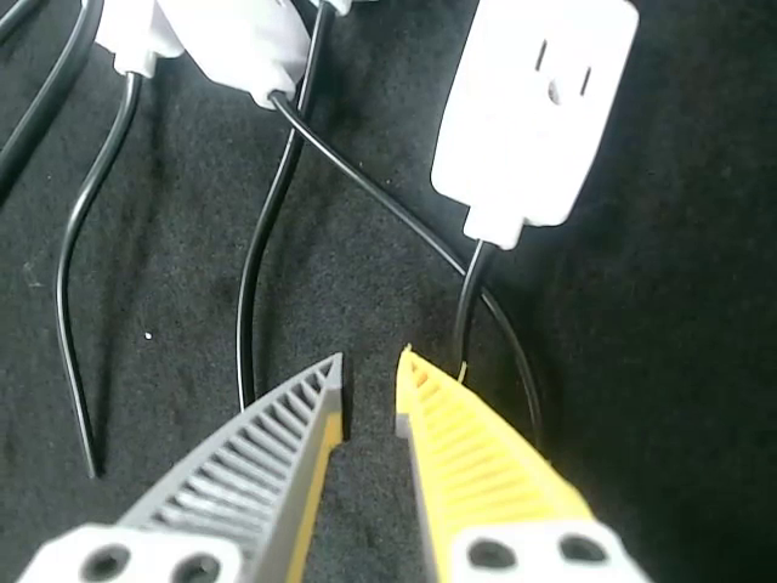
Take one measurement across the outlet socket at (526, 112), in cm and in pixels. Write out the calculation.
Actual size ≈ 3.4 cm
Opposite edges: (451, 88), (601, 136)
Size in pixels = √((601 − 451)² + (136 − 88)²) = 157 px
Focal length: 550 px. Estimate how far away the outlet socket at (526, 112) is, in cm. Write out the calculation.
Distance = focal length × actual size / size in pixels = 550 × 3.4 / 157 = 11.9 cm
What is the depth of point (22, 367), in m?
0.19
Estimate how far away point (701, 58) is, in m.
0.12
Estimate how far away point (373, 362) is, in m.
0.15
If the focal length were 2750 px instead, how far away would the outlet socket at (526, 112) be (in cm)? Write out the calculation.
Distance = focal length × actual size / size in pixels = 2750 × 3.4 / 157 = 59.6 cm
